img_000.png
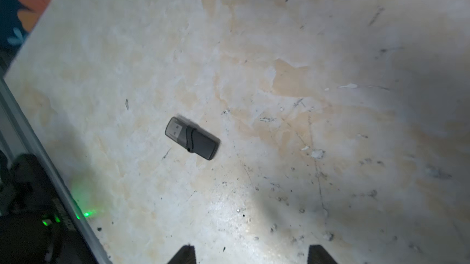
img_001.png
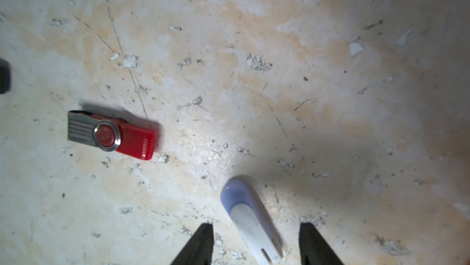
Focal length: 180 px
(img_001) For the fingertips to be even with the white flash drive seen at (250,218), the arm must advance 0.015 m.
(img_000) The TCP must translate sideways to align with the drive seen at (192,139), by 0.048 m to the left.
